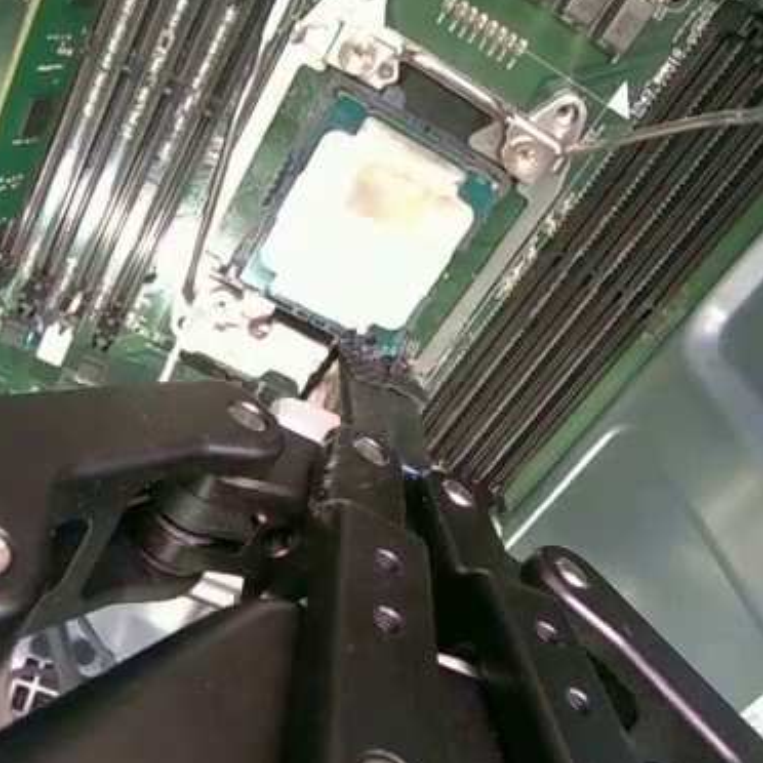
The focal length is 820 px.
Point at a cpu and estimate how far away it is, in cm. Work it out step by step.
Location: (372, 224)
Edges: (315, 313), (417, 147)
Apparent size = √((417 - 315)² + (313 - 147)²) = 195 px
Physical size ≈ 4.8 cm
Distance from the camera = focal length · physical size / apparent size = 820 · 4.8 / 195 = 20.2 cm
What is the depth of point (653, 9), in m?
0.180
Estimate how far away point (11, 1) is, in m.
0.180
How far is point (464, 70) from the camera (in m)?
0.186
